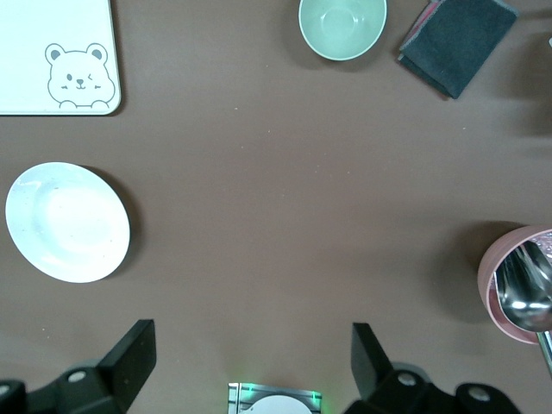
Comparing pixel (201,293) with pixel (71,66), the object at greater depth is pixel (201,293).
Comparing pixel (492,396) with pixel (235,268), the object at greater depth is pixel (235,268).
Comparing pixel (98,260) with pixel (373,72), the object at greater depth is pixel (98,260).
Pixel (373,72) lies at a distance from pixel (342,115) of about 78 mm.
